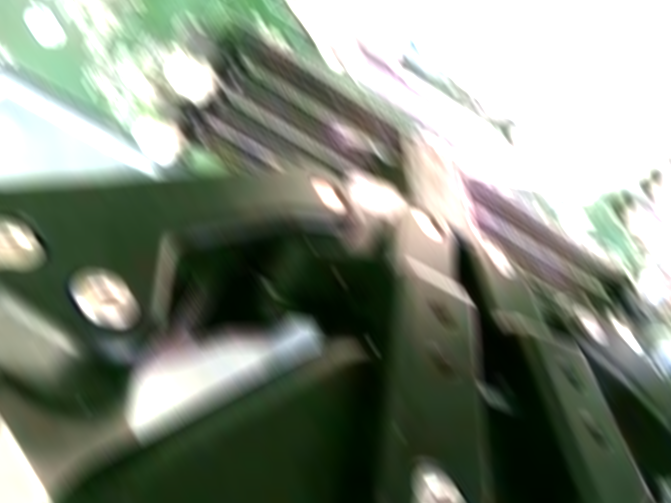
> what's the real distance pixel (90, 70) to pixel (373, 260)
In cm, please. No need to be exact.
Roughly 11 centimeters
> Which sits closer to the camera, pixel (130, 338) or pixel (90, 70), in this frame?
Pixel (130, 338)
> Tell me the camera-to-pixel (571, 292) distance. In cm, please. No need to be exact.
Roughly 21 centimeters
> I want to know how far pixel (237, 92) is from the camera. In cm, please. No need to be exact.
Roughly 18 centimeters
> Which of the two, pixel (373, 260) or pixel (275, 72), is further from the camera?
Pixel (275, 72)
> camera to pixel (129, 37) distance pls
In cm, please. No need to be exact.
Roughly 18 centimeters
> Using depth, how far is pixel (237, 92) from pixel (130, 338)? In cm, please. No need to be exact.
Roughly 12 centimeters
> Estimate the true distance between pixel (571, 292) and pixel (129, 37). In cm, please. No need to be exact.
Roughly 15 centimeters
